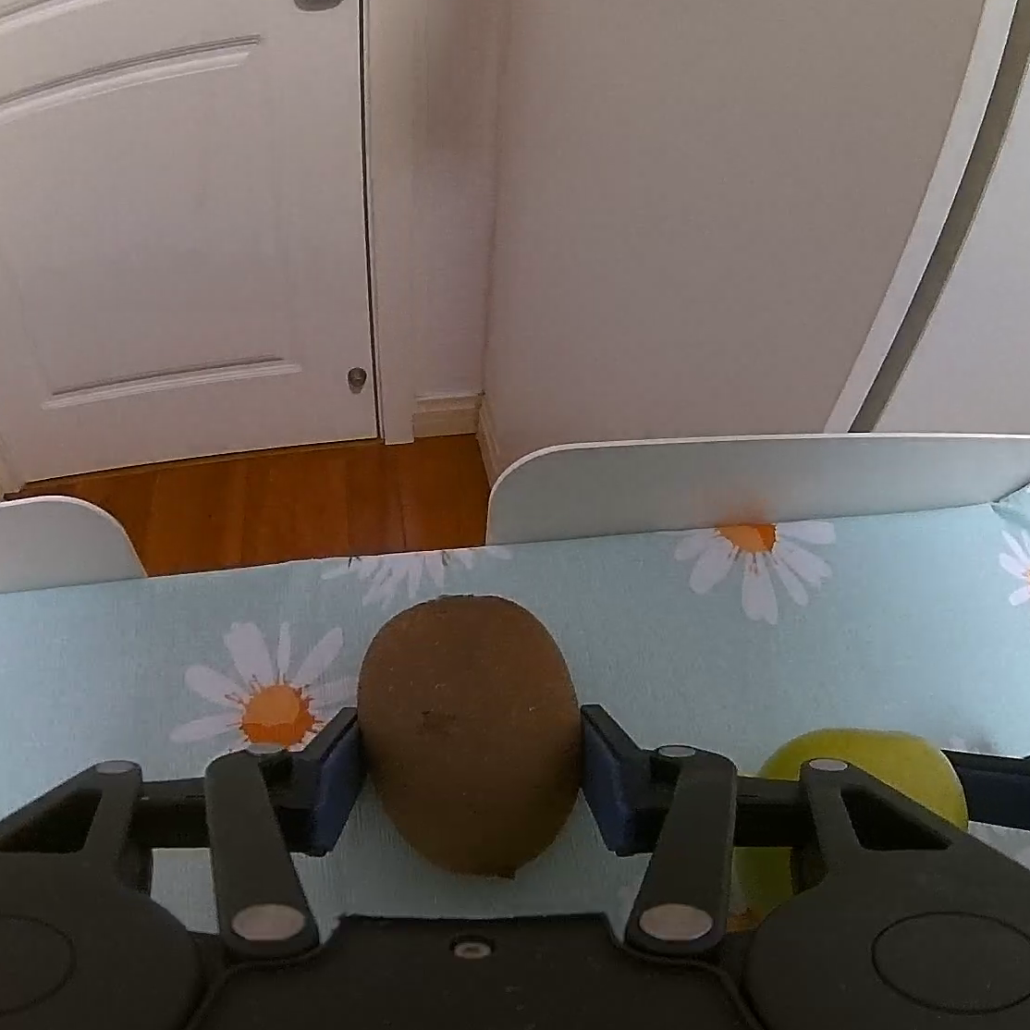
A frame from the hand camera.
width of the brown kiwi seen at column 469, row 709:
4 cm
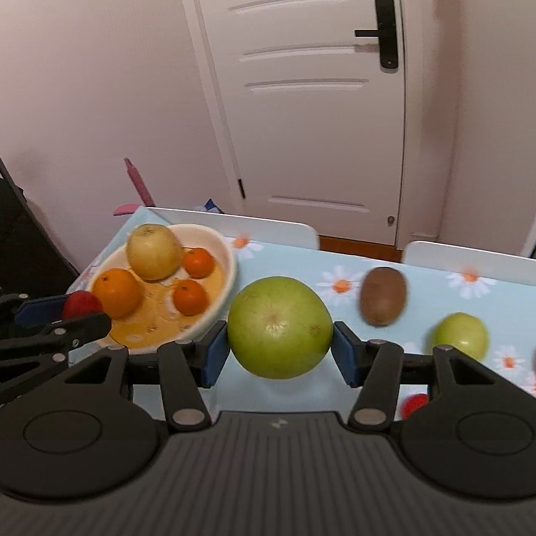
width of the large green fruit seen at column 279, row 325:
4 cm
